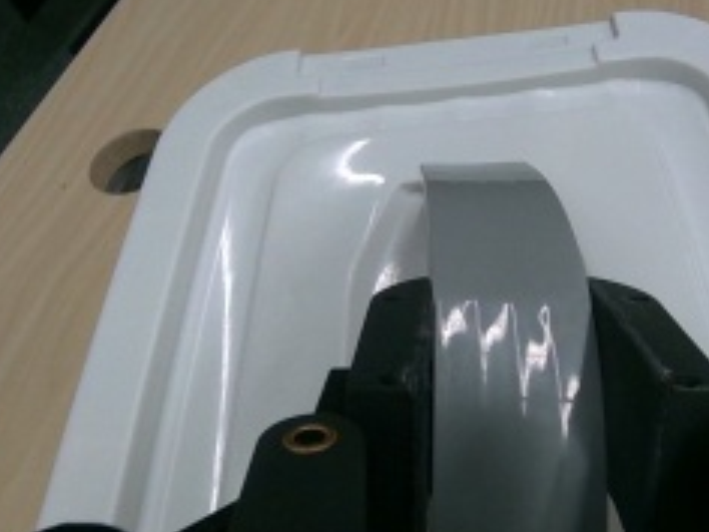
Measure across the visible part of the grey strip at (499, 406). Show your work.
True size ≈ 2.2 cm
Opposite edges: (438, 407), (600, 406)
Size in pixels = √((600 - 438)² + (407 - 406)²) = 162 px
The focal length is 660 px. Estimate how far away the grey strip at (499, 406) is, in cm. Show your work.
Distance from the camera = focal length · true size / size in pixels = 660 · 2.2 / 162 = 9.0 cm
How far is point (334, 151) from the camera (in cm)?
19.9
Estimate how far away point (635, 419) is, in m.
0.080
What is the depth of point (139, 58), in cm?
41.6
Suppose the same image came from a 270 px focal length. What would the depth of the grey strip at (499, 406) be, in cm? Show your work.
Distance from the camera = focal length · true size / size in pixels = 270 · 2.2 / 162 = 3.7 cm
